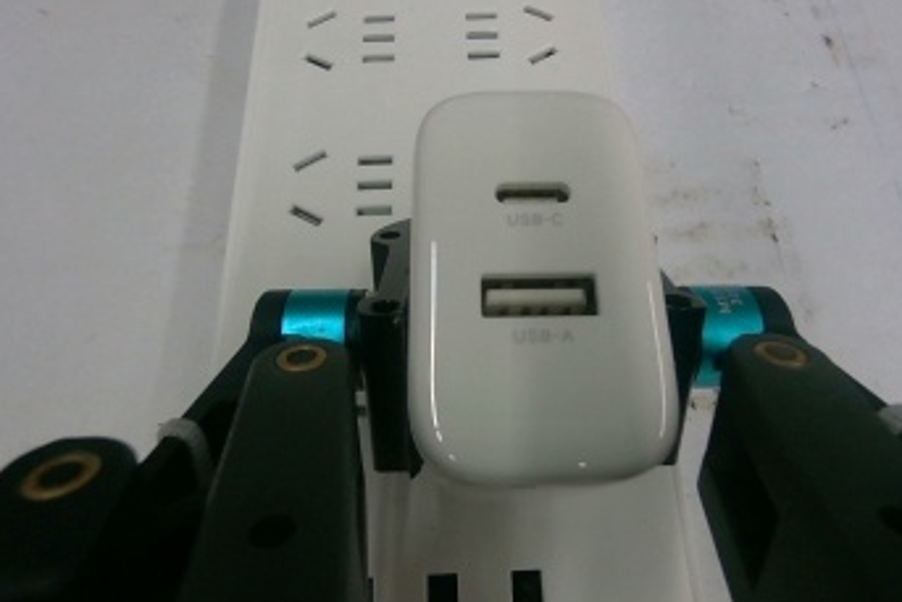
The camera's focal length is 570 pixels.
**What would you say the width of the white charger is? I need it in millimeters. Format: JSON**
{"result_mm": 33}

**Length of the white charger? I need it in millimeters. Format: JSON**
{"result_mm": 54}

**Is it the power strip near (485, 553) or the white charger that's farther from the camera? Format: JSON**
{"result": "power strip"}

